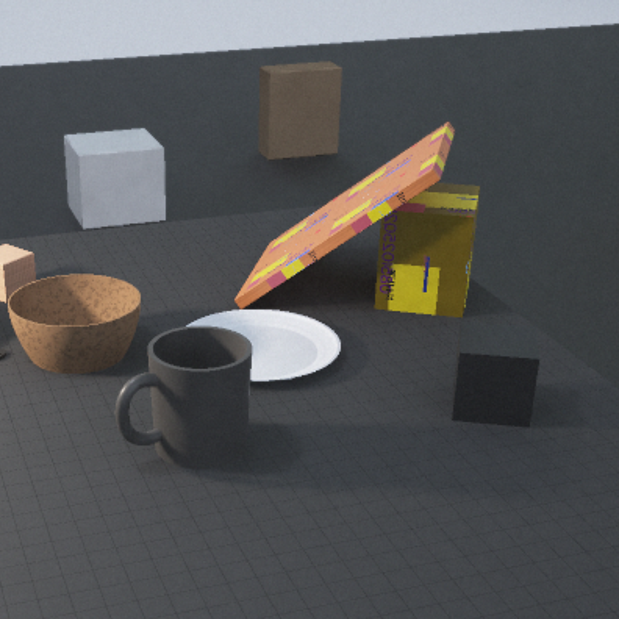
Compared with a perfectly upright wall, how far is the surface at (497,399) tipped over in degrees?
About 0°.

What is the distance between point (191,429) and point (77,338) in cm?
About 17.1 cm.

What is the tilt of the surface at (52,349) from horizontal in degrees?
About 73°.

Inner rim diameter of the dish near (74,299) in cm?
About 11.1 cm.

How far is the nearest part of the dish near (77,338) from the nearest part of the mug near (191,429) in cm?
About 10.2 cm.

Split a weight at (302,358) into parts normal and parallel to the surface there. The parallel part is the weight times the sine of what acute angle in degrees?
About 1°.

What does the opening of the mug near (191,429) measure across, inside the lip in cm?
About 6.9 cm.

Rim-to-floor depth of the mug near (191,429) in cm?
About 7.7 cm.

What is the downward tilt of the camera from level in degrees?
About 24°.

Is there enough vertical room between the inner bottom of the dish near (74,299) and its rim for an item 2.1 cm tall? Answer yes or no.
Yes.

